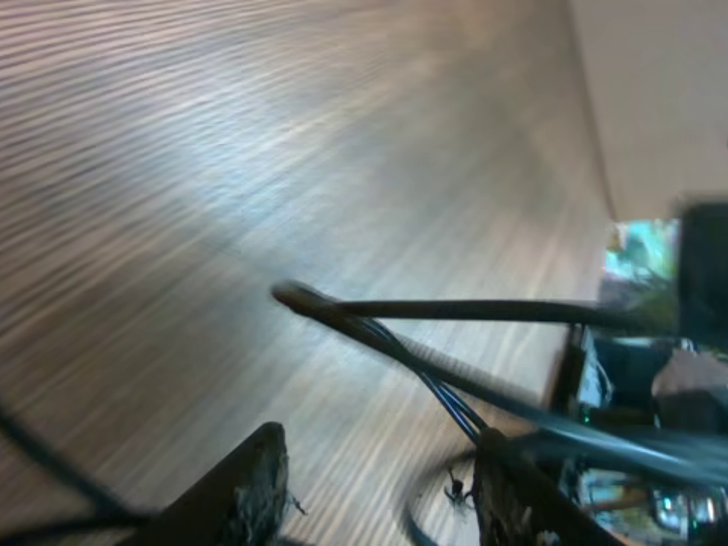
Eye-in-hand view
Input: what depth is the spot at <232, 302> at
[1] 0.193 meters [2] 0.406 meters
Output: 1
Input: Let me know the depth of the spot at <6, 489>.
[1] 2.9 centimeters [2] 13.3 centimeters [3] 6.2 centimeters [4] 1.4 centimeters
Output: 2
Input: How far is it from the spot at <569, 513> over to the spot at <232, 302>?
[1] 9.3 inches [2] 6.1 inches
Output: 2
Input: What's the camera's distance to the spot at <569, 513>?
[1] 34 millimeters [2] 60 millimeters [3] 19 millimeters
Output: 2
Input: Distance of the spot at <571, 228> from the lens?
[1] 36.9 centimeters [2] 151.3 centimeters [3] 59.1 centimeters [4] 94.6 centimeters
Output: 3
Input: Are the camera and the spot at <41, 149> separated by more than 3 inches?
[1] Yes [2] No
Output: 1
